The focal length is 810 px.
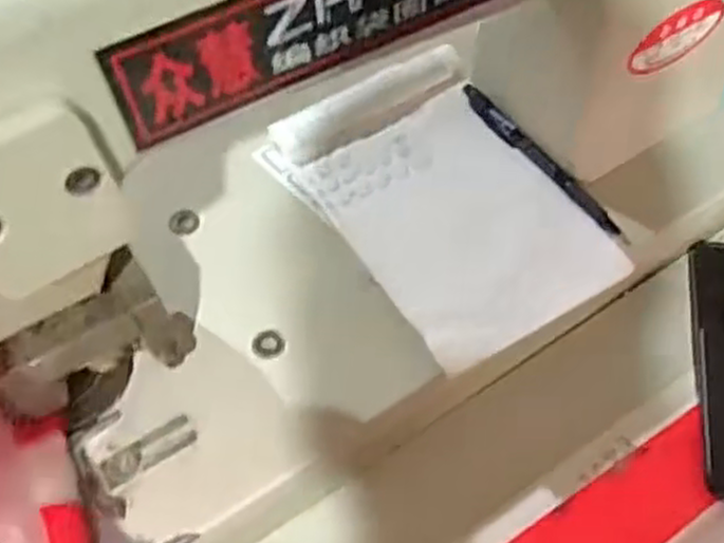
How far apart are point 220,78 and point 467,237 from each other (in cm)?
20.9

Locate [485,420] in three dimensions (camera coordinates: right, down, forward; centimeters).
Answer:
(7.0, 8.5, 45.3)

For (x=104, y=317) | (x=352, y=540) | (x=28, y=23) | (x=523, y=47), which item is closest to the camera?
(x=28, y=23)

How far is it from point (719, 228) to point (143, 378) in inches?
14.35

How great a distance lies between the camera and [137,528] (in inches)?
15.49

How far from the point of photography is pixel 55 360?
367 millimetres

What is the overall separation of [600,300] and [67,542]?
1.040 feet

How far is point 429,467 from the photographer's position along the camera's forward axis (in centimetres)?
44.0

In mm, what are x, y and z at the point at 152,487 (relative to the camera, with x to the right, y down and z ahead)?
(-100, 105, 405)

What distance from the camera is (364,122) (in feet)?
1.667

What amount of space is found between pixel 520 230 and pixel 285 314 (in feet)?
0.463

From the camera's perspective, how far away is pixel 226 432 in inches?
16.53

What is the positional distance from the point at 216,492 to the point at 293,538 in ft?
0.187

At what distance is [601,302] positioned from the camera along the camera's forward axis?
1.607ft

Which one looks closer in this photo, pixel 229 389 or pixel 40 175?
pixel 40 175

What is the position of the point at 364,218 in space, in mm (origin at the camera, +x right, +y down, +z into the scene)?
(2, -31, 473)

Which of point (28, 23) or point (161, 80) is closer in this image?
point (28, 23)

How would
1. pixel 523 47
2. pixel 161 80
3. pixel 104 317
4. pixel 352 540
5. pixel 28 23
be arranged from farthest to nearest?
pixel 523 47 > pixel 352 540 > pixel 104 317 > pixel 161 80 > pixel 28 23

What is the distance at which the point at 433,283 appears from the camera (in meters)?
0.445

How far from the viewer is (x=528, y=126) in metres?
0.486

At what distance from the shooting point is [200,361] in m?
0.439

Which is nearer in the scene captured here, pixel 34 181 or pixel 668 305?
pixel 34 181

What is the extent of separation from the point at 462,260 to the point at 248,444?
0.151 m
